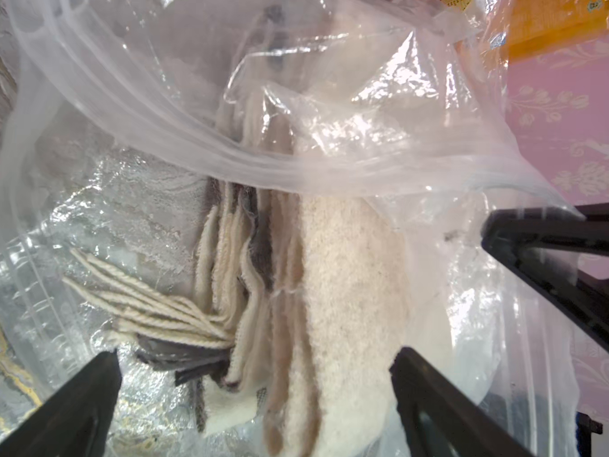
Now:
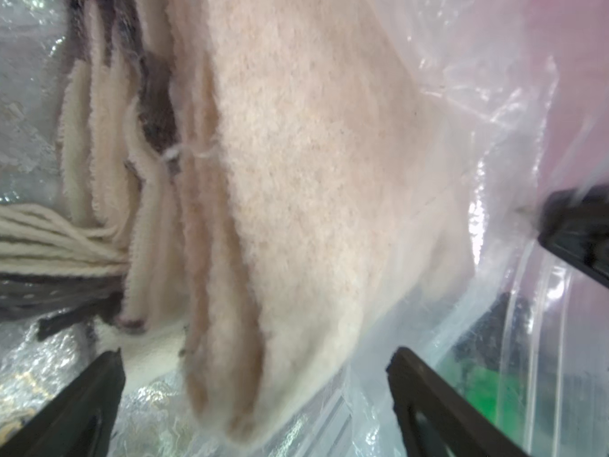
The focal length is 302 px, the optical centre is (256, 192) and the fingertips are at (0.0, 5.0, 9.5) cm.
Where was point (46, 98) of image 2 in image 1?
[192, 227]
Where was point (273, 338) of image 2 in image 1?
[326, 414]
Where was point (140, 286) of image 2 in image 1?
[240, 360]
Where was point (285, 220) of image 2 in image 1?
[338, 336]
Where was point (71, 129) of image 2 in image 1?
[205, 249]
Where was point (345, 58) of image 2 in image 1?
[386, 223]
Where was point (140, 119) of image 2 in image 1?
[250, 251]
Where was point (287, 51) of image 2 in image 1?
[346, 227]
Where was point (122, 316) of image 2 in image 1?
[226, 378]
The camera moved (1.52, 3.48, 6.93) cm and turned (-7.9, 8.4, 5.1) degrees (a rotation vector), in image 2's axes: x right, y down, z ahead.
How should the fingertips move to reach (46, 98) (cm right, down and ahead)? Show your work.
Match in image 1: (192, 227)
Lens distortion: small
With the camera's turn undone = (192, 227) rotated by (7.9, -8.4, -5.1) degrees = (146, 194)
Parallax in x = 146 − 46 = 100 px
Pixels from centre = 146 − 256 = -110 px
Depth = (focal length × move right − pixels from centre × move ahead) ÷ parallax = (302 × 1.52 − (-110) × 6.93) ÷ 100 = (459.04 − (-762.3)) ÷ 100 = 1221.34 ÷ 100 = 12.2 cm
Right of the camera ≈ -8.5 cm
Down from the camera ≈ -3.5 cm
Offset = (right, down, depth) − fingertips = (-8.5, -3.5, 12.2) − (0.0, 5.0, 9.5) = (-8.5, -8.5, 2.7) cm
If I closed now, would that point be between the fingertips? no
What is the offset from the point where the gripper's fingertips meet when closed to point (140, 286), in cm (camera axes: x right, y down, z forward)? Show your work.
Match in image 1: (240, 360)
Lens distortion: small
With the camera's turn undone = (240, 360) rotated by (7.9, -8.4, -5.1) degrees = (210, 314)
Parallax in x = 210 − 140 = 70 px
Pixels from centre = 210 − 256 = -46 px
Depth = (focal length × move right − pixels from centre × move ahead) ÷ parallax = (302 × 1.52 − (-46) × 6.93) ÷ 70 = (459.04 − (-318.78)) ÷ 70 = 777.82 ÷ 70 = 11.1 cm
Right of the camera ≈ -4.3 cm
Down from the camera ≈ 3.2 cm
Offset = (right, down, depth) − fingertips = (-4.3, 3.2, 11.1) − (0.0, 5.0, 9.5) = (-4.3, -1.8, 1.6) cm
If I closed now, would that point be between the fingertips? no
